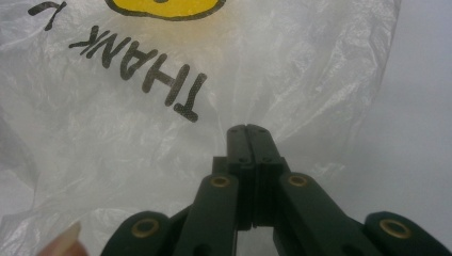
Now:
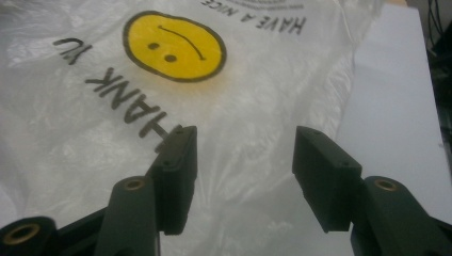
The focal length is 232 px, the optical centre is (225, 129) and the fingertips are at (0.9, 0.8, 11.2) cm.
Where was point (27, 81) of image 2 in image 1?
[13, 62]
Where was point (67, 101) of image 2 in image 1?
[58, 73]
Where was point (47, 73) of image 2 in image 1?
[28, 45]
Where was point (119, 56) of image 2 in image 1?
[102, 10]
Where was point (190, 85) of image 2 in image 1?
[190, 23]
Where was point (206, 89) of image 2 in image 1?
[211, 22]
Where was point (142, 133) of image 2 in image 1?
[146, 87]
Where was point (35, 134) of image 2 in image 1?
[43, 117]
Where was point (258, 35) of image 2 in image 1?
out of view
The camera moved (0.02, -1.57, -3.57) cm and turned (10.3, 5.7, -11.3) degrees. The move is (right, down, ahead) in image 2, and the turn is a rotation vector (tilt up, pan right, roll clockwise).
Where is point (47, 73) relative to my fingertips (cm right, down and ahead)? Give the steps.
In image 1: (28, 45)
Lens distortion: small
Without the rotation = (28, 45) rotated by (-10.3, -5.7, 11.3) degrees = (17, 45)
Shift in x = 17 − 47 = -30 px
Pixels from centre = 17 − 225 = -208 px
Depth = (focal length × move right − pixels from centre × move ahead) / shift = (232 × 0.02 − (-208) × (-3.57)) / (-30) = (4.64 − 742.56) / (-30) = -737.92 / (-30) = 24.6 cm
Right of the camera ≈ -19.1 cm
Down from the camera ≈ -6.0 cm
From the fingertips = (right, down, depth) − fingertips = (-19.1, -6.0, 24.6) − (0.9, 0.8, 11.2) = (-20.0, -6.8, 13.4) cm
Would closing now pinch that exact spot? no
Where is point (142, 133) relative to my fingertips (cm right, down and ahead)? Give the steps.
In image 1: (146, 87)
Lens distortion: small
Without the rotation = (146, 87) rotated by (-10.3, -5.7, 11.3) degrees = (127, 111)
Shift in y = 111 − 133 = -22 px
Pixels from centre = 111 − 129 = -18 px
Depth = (focal length × move down − pixels from centre × move ahead) / shift = (232 × (-1.57) − (-18) × (-3.57)) / (-22) = (-364.24 − 64.26) / (-22) = -428.5 / (-22) = 19.5 cm
Right of the camera = (x − centre x) × depth / focal length = (142 − 225) × 19.5 / 232 = -7.0 cm
Down from the camera = (y − centre y) × depth / focal length = (133 − 129) × 19.5 / 232 = 0.3 cm
From the fingertips = (right, down, depth) − fingertips = (-7.0, 0.3, 19.5) − (0.9, 0.8, 11.2) = (-7.9, -0.5, 8.3) cm
Would closing now pinch that exact spot? no
